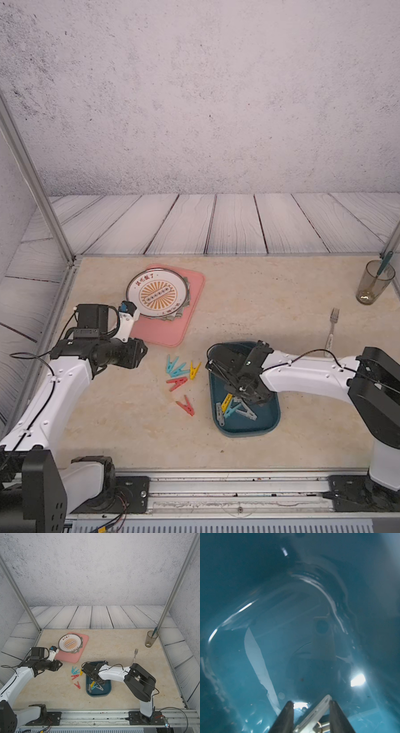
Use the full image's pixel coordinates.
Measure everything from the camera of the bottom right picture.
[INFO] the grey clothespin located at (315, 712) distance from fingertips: 0.7in
